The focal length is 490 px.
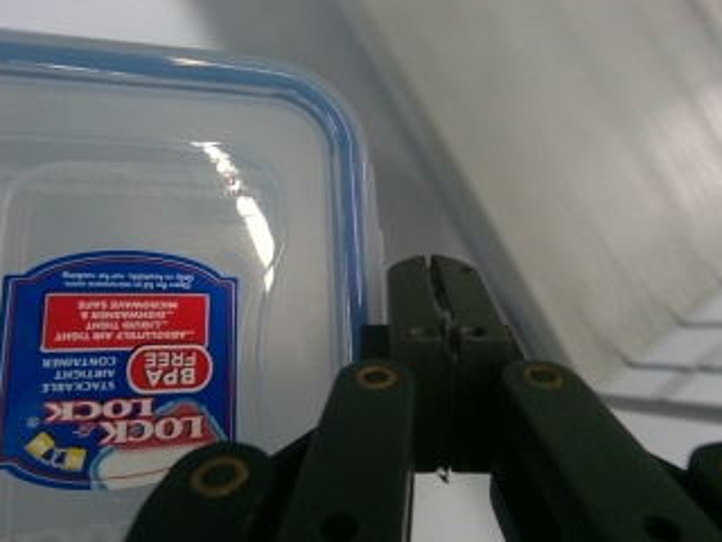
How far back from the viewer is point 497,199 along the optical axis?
0.522 ft

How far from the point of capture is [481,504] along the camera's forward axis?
0.147 meters

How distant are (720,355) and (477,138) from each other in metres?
0.124

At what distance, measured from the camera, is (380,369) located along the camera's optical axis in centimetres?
7.3

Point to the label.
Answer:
(118, 366)

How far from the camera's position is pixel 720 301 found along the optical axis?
17.9cm

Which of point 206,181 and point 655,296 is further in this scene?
point 655,296

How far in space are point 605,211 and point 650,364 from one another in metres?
0.057

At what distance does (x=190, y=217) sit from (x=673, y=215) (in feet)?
0.542

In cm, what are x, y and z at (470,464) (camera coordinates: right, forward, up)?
(1.8, 7.8, -3.1)

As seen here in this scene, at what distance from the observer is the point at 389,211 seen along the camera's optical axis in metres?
0.158

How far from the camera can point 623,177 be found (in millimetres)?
170

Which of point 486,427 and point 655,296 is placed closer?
point 486,427

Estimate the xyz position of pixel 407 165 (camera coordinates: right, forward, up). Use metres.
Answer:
(0.015, 0.161, 0.035)

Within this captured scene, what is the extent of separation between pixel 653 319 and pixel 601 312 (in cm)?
2.3

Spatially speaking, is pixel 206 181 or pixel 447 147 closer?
pixel 206 181

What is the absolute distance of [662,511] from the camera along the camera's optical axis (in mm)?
47

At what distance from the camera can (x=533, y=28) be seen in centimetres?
16.9
